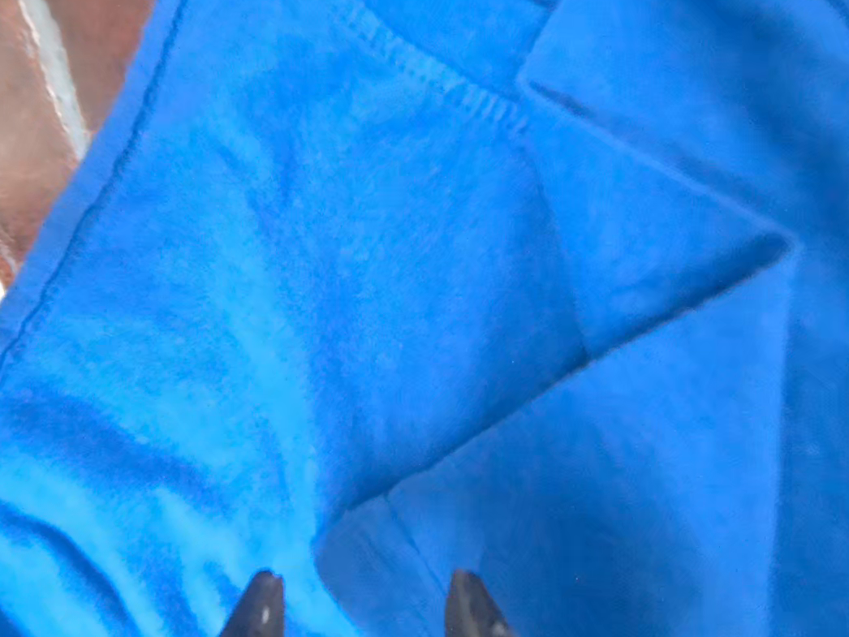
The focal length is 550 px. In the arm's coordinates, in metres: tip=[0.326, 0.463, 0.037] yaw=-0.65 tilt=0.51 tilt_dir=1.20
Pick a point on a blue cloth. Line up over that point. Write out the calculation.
Blue cloth: at (597, 251)
Spot straight below the gripper: (365, 554)
Error right in the picture ~ 0.043 m
Error up in the picture ~ 0.056 m
Picture right, in the arm's axes = (cos(yaw), sin(yaw)) = (cos(-0.65), sin(-0.65)) = (0.796, -0.605)
Picture up, in the arm's axes = (-sin(yaw), cos(yaw)) = (0.605, 0.796)
Move = error right * picture right + error up * picture up = 0.043 * (0.796, -0.605) + 0.056 * (0.605, 0.796) = (0.068, 0.019) m
Target = tip + move = (0.326, 0.463) + (0.068, 0.019) = (0.394, 0.482) m
Distance to move = sqrt(0.068**2 + 0.019**2) = 0.071 m
Already lined up (within 0.02 m)? 0.071 >= 0.02, so no
